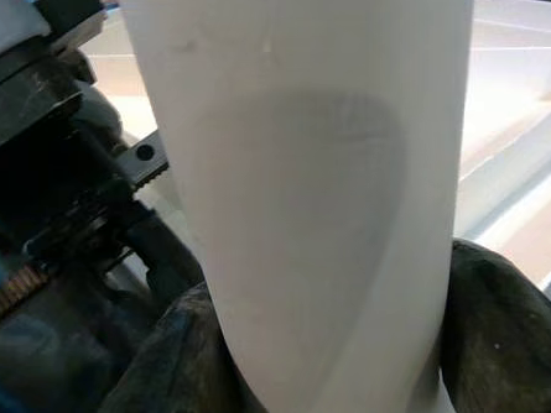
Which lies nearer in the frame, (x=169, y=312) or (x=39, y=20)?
(x=169, y=312)

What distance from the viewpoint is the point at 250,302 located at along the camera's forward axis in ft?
0.210

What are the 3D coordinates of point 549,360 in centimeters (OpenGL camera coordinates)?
(3.2, -1.8, -5.8)

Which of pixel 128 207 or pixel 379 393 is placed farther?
pixel 128 207

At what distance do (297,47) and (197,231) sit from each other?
2.6 cm

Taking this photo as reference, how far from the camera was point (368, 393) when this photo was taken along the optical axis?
6.8 centimetres

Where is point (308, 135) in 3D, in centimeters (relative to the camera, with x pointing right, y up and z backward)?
(0.4, 0.8, -5.5)

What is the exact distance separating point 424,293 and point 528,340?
0.044 ft

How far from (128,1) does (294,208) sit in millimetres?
30

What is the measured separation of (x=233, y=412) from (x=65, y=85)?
3.02 inches

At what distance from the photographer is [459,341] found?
69 millimetres

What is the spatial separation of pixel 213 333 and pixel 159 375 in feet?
0.035

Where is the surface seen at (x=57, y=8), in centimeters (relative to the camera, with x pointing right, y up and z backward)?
(-4.8, 4.3, -11.2)

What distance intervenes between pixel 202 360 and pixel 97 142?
91 mm

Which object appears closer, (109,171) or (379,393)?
(379,393)

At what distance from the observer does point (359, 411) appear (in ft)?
0.229

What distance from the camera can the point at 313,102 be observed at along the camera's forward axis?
0.055 metres

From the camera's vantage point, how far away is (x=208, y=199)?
0.060 meters

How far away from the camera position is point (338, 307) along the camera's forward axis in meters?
0.061

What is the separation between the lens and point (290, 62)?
5.4cm

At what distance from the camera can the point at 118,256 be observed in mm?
153
